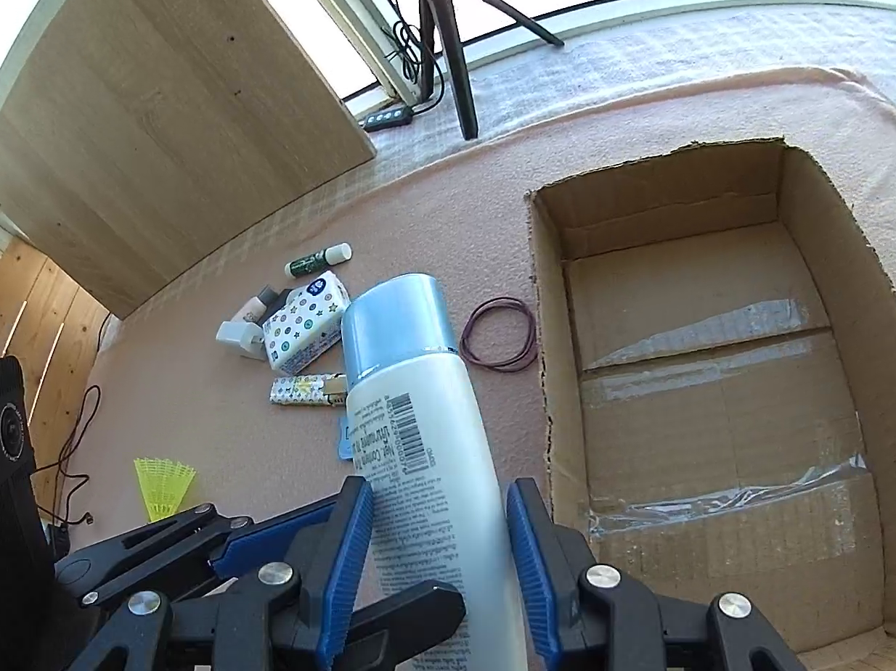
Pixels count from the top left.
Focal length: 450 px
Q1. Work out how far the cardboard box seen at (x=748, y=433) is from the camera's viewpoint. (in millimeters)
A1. about 180 millimeters

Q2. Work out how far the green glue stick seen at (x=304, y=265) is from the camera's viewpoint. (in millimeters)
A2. about 388 millimeters

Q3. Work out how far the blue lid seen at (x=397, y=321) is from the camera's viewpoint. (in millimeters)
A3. about 129 millimeters

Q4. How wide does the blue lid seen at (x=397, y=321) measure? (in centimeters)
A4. about 3.4 centimeters

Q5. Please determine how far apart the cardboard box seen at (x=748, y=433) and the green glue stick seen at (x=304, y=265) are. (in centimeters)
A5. about 36.6 centimeters

